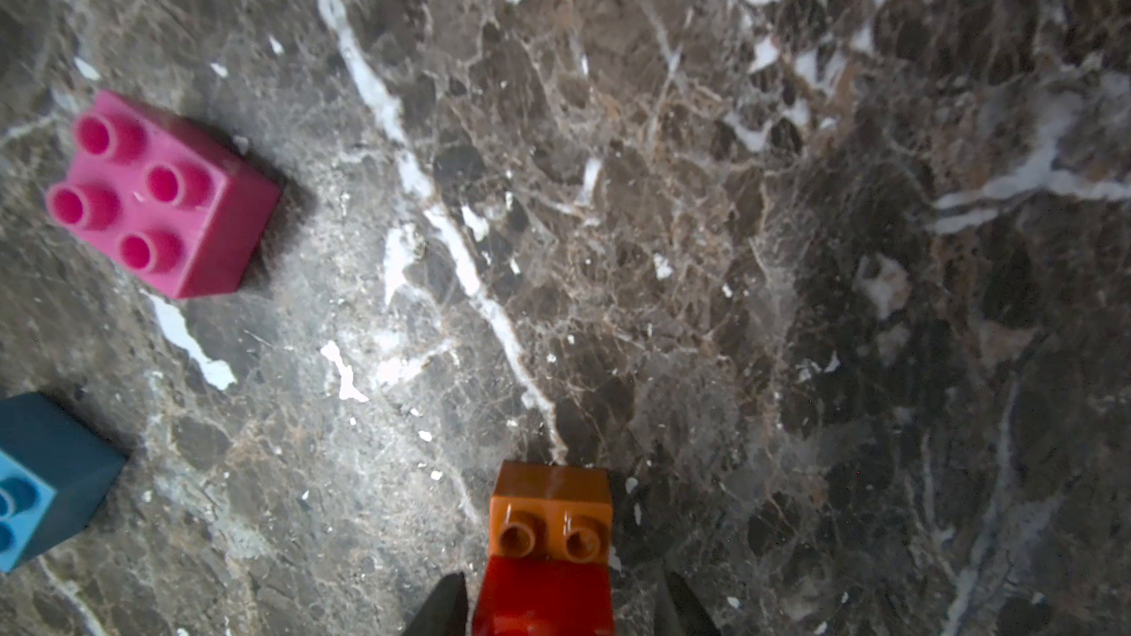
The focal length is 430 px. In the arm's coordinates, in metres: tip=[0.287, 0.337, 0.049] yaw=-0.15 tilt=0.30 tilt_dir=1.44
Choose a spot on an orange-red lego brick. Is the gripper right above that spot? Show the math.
Orange-red lego brick: pixel (552, 503)
Where the gripper would land: (555, 594)
Gap right in the picture ≈ -0.001 m
Gap up in the picture ≈ 0.013 m
Picture right, in the arm's axes = (cos(yaw), sin(yaw)) = (cos(-0.15), sin(-0.15)) = (0.989, -0.149)
Picture up, in the arm's axes = (-sin(yaw), cos(yaw)) = (0.149, 0.989)
Move = gap right × picture right + gap up × picture up = -0.001 × (0.989, -0.149) + 0.013 × (0.149, 0.989) = (0.001, 0.013) m
New position = tip + move = (0.287, 0.337) + (0.001, 0.013) = (0.288, 0.350) m
Length of the move = √(0.001² + 0.013²) = 0.013 m
Lined up (within 0.02 m)? 0.013 < 0.02, so yes
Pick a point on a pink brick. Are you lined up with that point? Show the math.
Pink brick: pixel (161, 198)
Where the gripper would land: (555, 594)
Gap right in the picture ≈ -0.089 m
Gap up in the picture ≈ 0.081 m
Picture right, in the arm's axes = (cos(yaw), sin(yaw)) = (cos(-0.15), sin(-0.15)) = (0.989, -0.149)
Picture up, in the arm's axes = (-sin(yaw), cos(yaw)) = (0.149, 0.989)
Move = gap right × picture right + gap up × picture up = -0.089 × (0.989, -0.149) + 0.081 × (0.149, 0.989) = (-0.076, 0.093) m
New position = tip + move = (0.287, 0.337) + (-0.076, 0.093) = (0.211, 0.430) m
Length of the move = √((-0.076)² + 0.093²) = 0.120 m
Lined up (within 0.02 m)? 0.120 ≥ 0.02, so no
